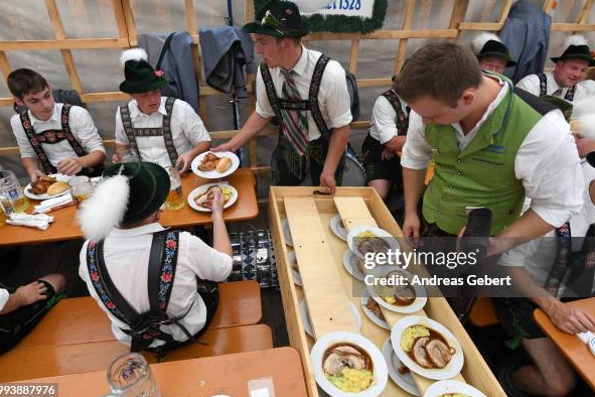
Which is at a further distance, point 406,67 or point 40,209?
point 40,209

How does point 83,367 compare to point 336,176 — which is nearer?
point 83,367

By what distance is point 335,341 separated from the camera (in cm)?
136

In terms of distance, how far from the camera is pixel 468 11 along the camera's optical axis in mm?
3118

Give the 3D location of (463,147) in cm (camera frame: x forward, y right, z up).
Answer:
(158, 75, 23)

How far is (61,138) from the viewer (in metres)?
2.76

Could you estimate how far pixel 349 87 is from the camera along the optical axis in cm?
290

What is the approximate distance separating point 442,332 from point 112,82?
9.94 feet

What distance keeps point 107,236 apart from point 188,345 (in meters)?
0.72

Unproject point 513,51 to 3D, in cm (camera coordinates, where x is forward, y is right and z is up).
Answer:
(317, 197, 134)

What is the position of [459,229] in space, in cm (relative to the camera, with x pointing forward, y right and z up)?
(181, 84, -16)

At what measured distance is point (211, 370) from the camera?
1.23m

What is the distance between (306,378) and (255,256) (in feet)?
4.96

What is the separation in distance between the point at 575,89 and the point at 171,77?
12.1ft

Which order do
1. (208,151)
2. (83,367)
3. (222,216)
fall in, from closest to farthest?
1. (83,367)
2. (222,216)
3. (208,151)

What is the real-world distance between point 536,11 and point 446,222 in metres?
2.56

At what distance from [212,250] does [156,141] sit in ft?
5.11

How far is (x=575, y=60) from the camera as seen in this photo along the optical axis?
121 inches

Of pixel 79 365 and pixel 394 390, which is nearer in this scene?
pixel 394 390

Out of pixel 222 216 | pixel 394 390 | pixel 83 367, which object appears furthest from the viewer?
pixel 222 216

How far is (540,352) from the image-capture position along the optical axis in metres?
1.89

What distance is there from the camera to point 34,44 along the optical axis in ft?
8.43

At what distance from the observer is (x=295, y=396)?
116 cm
